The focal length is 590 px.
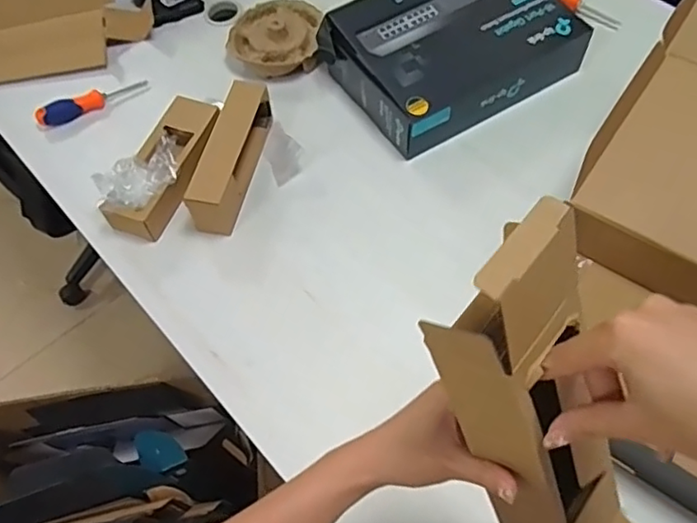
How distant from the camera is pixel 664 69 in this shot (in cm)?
76.7

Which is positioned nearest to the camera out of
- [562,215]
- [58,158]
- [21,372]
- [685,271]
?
[562,215]

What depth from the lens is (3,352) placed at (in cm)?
165.7

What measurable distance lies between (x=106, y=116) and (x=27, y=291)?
37.70 inches

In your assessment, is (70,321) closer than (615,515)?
No

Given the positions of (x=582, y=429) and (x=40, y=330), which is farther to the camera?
(x=40, y=330)

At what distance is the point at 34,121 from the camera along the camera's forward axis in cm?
98.5

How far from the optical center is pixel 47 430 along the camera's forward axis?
99.9cm

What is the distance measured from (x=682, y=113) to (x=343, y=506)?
0.66m

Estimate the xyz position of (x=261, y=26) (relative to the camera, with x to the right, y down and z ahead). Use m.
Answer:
(-0.148, -0.395, 1.020)

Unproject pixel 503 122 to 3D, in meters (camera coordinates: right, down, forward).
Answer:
(0.241, -0.215, 0.934)

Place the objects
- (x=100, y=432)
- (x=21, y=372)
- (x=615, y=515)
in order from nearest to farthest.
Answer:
(x=615, y=515), (x=100, y=432), (x=21, y=372)

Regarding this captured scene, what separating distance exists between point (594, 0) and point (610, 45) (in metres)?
0.13

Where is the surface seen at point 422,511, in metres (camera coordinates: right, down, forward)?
(0.081, 0.274, 0.633)

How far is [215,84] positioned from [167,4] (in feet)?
0.65

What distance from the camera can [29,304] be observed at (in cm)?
172.5

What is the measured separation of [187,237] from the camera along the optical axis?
850mm

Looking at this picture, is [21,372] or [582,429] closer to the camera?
[582,429]

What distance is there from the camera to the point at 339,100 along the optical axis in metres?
0.98

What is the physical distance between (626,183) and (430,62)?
32.6 centimetres

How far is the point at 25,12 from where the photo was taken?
1102mm

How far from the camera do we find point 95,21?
1.08m

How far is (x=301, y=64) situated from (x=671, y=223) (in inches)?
24.25
